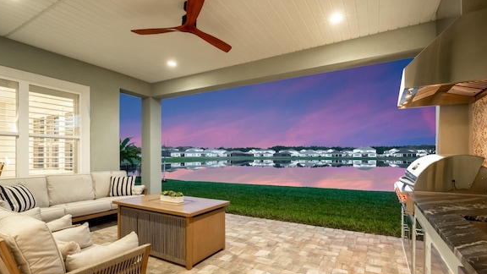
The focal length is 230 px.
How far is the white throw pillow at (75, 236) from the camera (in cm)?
178.4
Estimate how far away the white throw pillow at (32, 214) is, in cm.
226.6
